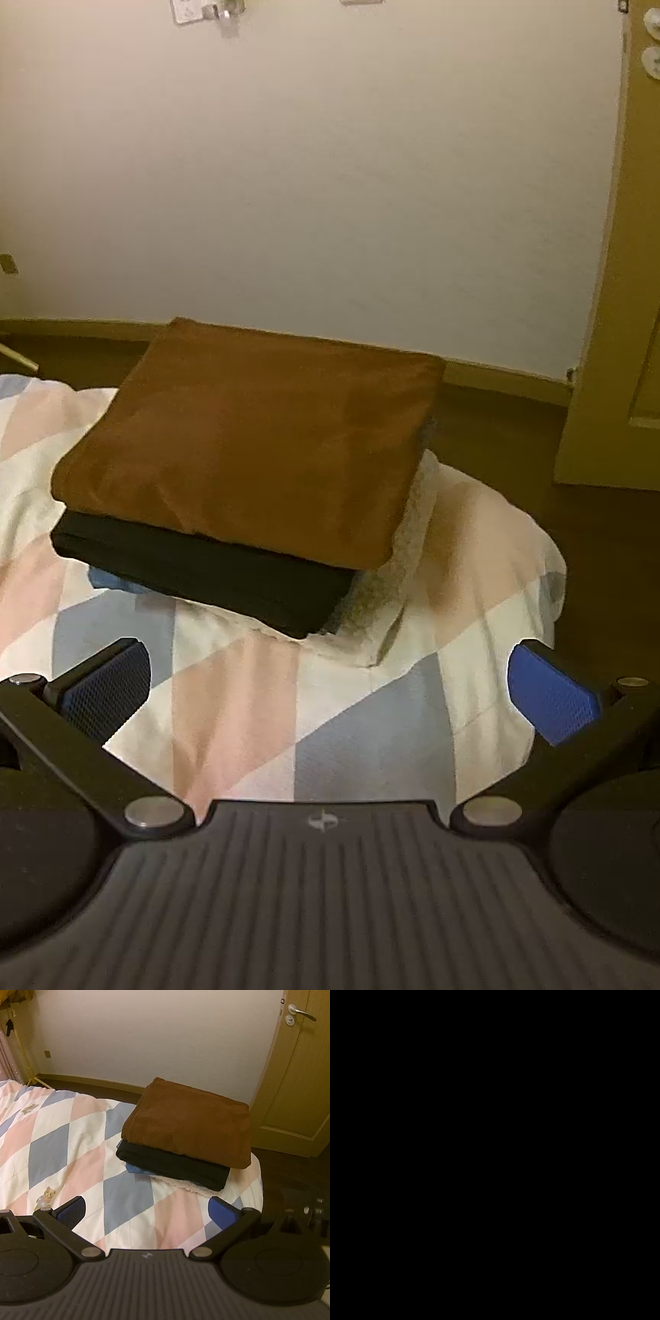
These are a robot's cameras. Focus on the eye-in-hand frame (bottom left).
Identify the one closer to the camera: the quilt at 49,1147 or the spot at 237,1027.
the quilt at 49,1147
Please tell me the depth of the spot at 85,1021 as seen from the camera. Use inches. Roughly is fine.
approx. 42 in
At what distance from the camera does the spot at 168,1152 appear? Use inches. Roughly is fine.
approx. 15 in
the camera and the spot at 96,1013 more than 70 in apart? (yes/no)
no
